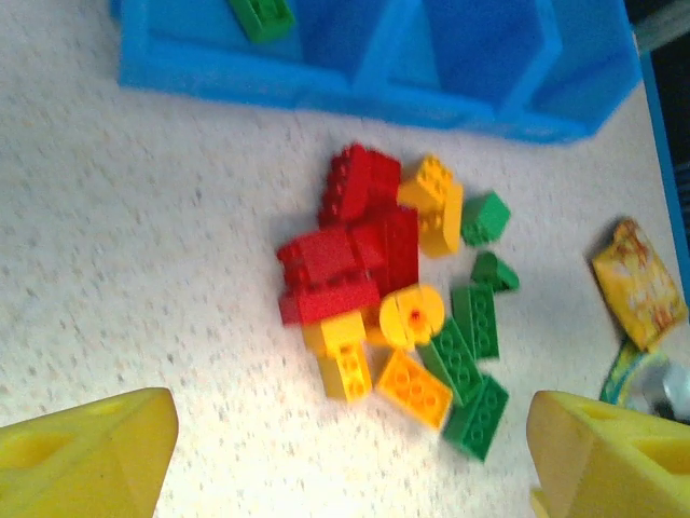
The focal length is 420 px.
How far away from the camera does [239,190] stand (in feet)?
0.954

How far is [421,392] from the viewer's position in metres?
0.313

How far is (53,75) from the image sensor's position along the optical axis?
24.4 cm

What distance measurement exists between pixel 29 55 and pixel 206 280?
16.3cm

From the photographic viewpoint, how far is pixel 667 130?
0.726 metres

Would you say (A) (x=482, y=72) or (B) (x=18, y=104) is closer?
(B) (x=18, y=104)

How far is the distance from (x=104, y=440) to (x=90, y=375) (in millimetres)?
190

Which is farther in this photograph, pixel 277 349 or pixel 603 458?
pixel 277 349

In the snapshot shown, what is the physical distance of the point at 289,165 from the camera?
1.033 ft

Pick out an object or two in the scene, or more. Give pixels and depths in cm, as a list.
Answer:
- tabletop [129,270]: 24.6 cm

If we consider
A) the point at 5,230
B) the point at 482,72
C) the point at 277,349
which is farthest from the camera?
the point at 482,72

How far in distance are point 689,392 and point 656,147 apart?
578 millimetres

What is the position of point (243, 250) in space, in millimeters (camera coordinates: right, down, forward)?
(-69, -5, 284)

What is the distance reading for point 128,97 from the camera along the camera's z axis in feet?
0.864

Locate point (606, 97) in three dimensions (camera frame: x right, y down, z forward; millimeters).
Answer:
(253, -155, 402)

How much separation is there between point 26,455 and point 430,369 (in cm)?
29.8

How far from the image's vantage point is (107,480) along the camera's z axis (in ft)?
0.226

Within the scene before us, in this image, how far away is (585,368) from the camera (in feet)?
1.516
